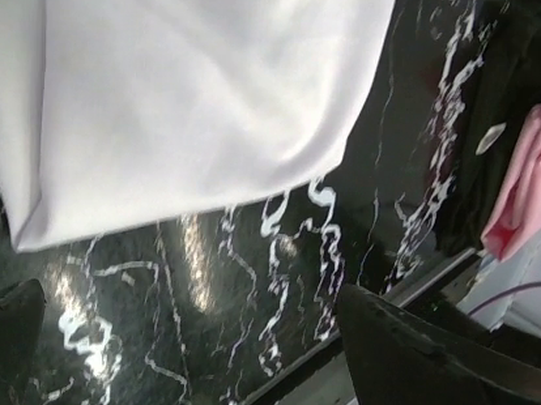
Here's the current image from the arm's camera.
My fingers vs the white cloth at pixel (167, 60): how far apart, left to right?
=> left: 0.010 meters
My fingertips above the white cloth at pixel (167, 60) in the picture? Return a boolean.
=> false
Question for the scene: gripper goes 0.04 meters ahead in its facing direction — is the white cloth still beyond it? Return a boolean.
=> true
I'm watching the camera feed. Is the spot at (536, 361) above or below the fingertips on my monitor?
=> below
